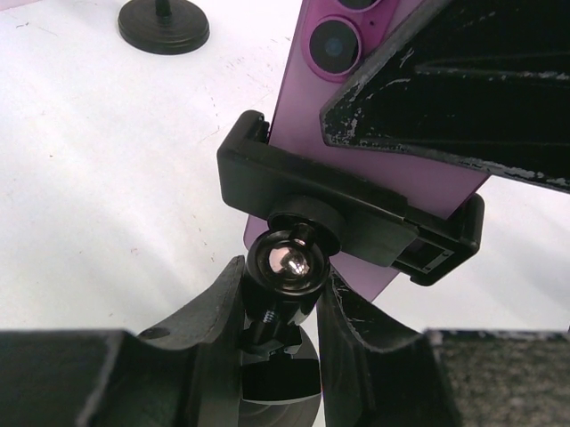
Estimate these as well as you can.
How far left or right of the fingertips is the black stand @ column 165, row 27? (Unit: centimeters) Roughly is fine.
Left 15cm
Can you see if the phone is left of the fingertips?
No
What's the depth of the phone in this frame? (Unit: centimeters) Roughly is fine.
Roughly 10cm
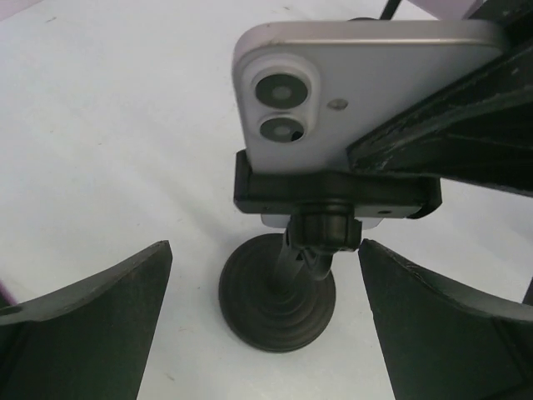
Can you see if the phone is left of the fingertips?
No
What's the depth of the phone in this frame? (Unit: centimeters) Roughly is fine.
Roughly 10cm
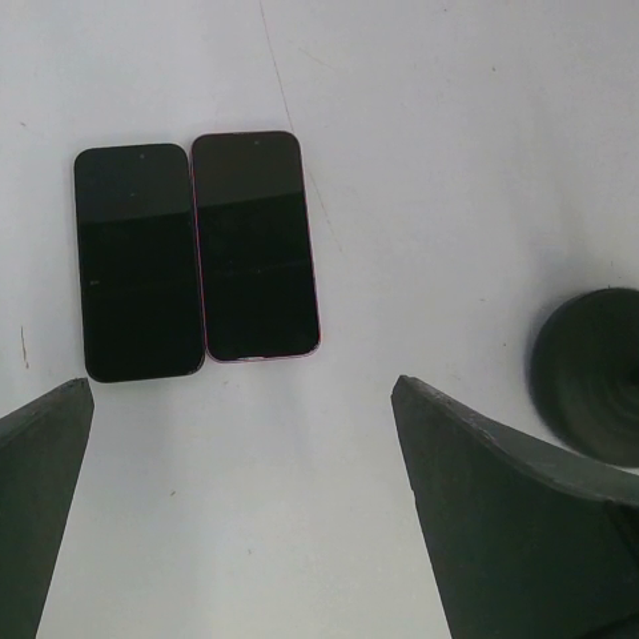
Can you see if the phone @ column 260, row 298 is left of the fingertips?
No
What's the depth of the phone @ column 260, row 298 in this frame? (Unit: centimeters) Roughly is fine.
Roughly 33cm
